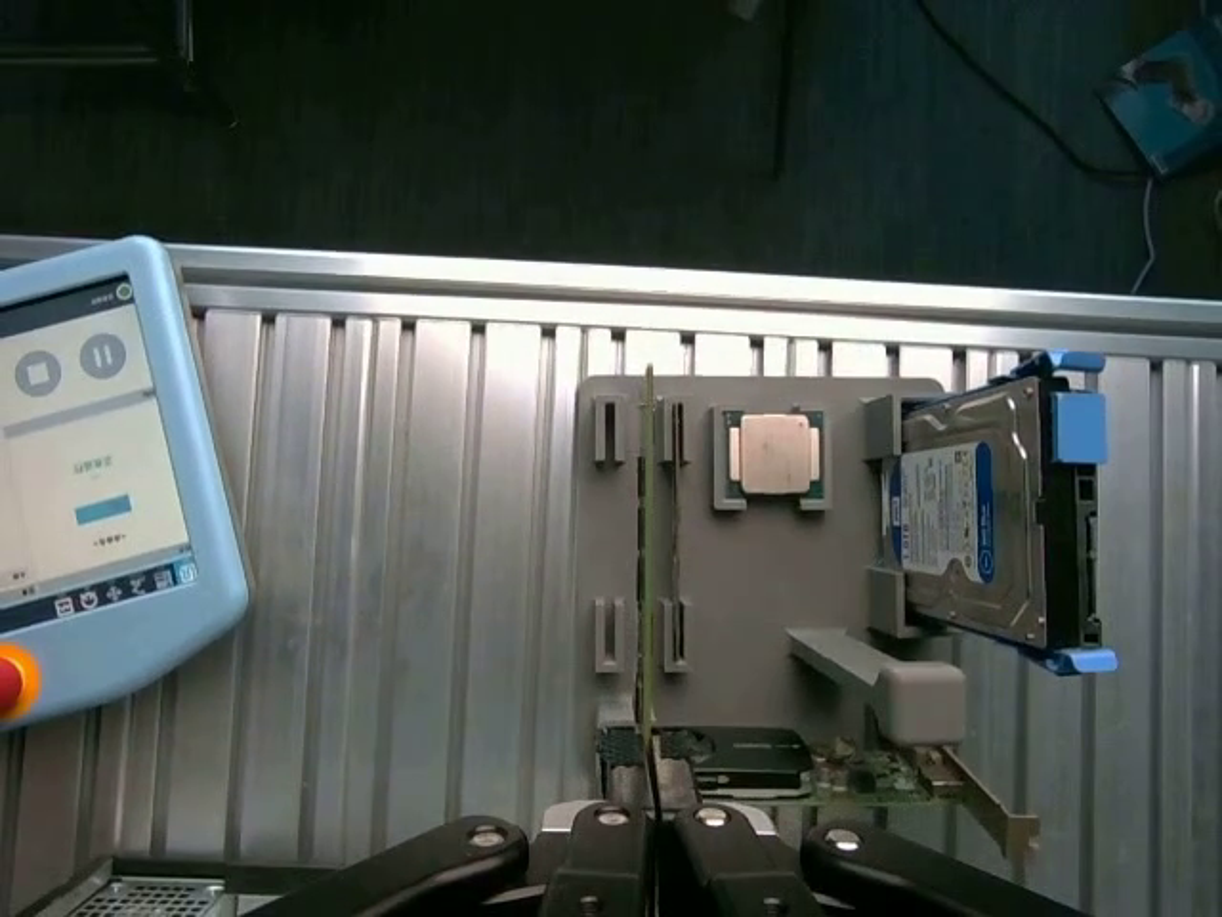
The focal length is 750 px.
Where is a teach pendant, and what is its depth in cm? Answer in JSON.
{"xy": [84, 459], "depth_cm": 37.9}
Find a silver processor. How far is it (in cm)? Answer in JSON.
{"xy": [778, 455], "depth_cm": 40.4}
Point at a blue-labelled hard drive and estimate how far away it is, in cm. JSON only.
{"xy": [976, 516], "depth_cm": 31.3}
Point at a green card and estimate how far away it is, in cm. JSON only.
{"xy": [867, 776], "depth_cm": 34.6}
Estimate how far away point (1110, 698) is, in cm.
42.9
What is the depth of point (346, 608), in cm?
41.3
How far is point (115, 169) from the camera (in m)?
1.242
